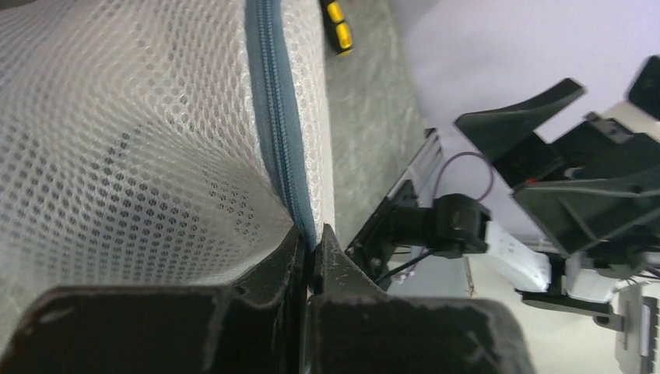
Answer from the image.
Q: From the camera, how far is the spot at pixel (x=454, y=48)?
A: about 632 millimetres
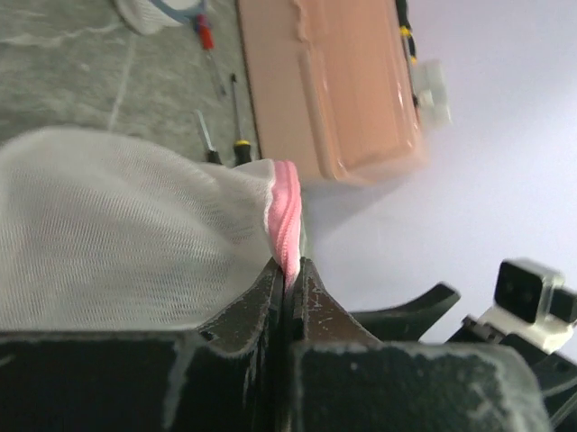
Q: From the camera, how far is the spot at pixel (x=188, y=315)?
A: about 164 millimetres
